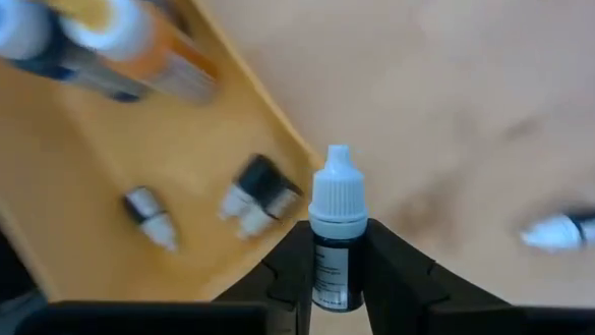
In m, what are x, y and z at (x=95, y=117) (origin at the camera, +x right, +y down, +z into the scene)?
(-0.145, -0.036, 0.234)

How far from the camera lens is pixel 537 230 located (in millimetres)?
196

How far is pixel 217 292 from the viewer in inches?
8.61

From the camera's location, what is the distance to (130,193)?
0.708 feet

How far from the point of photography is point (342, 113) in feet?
0.713

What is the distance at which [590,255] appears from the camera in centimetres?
20.3

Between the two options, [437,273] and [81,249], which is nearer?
[437,273]

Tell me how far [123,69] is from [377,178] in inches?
6.15

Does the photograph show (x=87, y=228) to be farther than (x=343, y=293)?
Yes

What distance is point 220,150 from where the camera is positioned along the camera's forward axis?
8.83 inches

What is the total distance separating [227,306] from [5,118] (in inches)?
9.06

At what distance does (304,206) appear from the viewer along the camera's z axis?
0.710 ft

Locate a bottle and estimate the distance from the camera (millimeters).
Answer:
(572, 231), 187 millimeters

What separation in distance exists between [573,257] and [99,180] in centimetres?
31.1

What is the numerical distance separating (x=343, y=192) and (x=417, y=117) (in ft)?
0.475

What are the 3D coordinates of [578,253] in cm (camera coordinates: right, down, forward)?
(17.6, 5.3, 20.4)

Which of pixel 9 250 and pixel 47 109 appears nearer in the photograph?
pixel 9 250

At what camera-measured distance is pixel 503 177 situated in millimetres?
208

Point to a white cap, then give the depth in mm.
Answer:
[338,199], 90 mm
